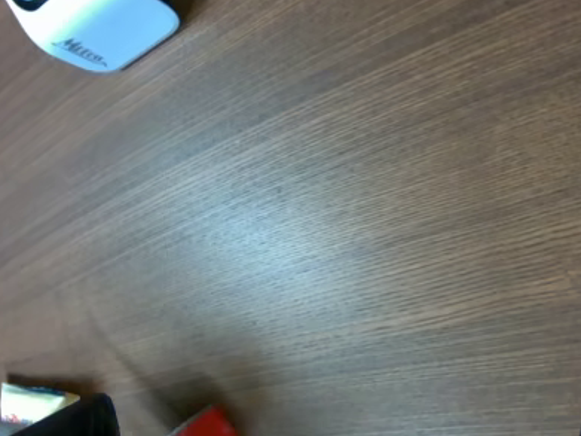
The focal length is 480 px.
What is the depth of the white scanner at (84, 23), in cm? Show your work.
True size: about 9.8 cm
Endpoints: (20, 23), (179, 23)
Apparent size = 179 - 20 = 159 px
Depth = focal length * true size / apparent size = 480 * 9.8 / 159 = 29.6 cm
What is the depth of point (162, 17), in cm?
31.4
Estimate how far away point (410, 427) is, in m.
0.291
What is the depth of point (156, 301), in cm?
36.9
